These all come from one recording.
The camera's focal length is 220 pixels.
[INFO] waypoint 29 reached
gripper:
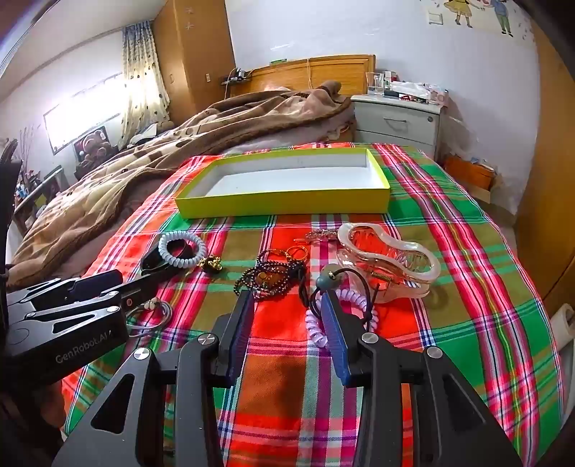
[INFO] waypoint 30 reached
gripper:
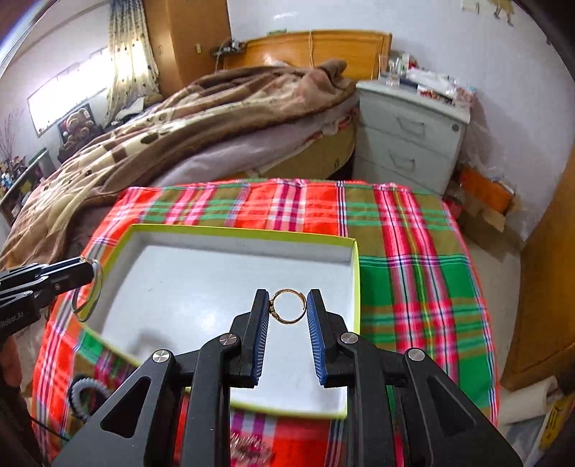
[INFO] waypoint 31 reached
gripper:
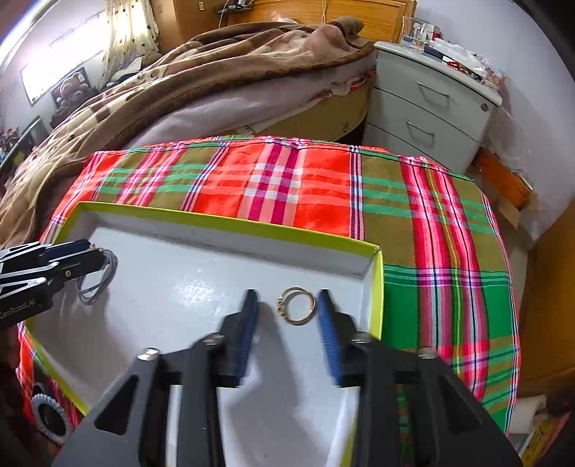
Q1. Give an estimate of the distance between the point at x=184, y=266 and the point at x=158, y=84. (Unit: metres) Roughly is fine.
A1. 0.45 m.

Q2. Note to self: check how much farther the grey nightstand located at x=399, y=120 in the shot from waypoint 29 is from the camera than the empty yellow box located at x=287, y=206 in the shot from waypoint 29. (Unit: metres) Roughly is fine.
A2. 0.47 m.

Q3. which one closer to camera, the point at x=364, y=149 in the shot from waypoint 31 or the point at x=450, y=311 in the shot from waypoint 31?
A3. The point at x=450, y=311 in the shot from waypoint 31.

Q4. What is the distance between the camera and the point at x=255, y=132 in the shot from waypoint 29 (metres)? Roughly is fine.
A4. 0.65 m.

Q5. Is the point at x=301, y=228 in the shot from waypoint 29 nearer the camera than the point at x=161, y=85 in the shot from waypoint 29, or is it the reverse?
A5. The point at x=301, y=228 in the shot from waypoint 29.

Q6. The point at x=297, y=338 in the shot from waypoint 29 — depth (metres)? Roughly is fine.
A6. 0.14 m.

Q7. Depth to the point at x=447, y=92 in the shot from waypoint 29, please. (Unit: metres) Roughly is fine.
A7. 0.71 m.

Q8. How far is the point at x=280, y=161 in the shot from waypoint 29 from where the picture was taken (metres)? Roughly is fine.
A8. 0.37 m.

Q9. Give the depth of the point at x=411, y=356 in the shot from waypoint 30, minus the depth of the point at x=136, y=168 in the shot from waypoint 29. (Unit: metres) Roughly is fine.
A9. -0.66 m.

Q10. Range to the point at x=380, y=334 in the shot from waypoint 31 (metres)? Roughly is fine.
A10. 0.09 m.

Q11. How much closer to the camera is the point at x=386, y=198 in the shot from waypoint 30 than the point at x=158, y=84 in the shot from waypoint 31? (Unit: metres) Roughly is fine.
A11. 0.05 m.

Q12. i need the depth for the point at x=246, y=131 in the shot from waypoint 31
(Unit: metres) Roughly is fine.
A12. 0.45 m.

